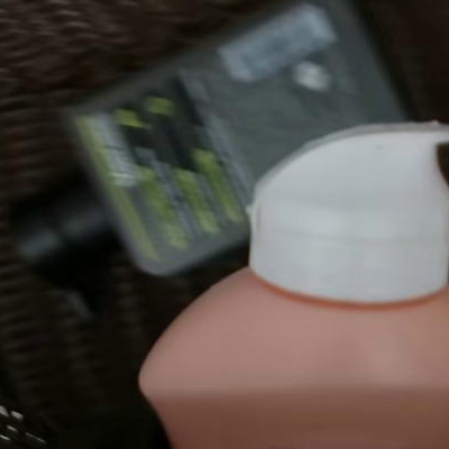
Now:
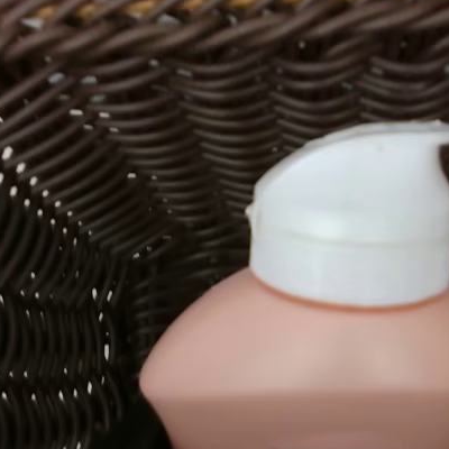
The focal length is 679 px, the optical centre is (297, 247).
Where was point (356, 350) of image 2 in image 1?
moved
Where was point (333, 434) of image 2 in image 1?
moved
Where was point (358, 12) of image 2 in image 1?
out of view
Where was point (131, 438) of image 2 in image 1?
on the gripper
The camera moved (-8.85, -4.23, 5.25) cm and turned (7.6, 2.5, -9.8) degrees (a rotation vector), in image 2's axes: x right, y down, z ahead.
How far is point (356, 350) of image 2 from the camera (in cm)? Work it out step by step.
Match in image 1: it moved, so can't triangulate
Estimated depth ~ 8.7 cm
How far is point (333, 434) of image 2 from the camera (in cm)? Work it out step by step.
Match in image 1: it moved, so can't triangulate
Estimated depth ~ 8.8 cm
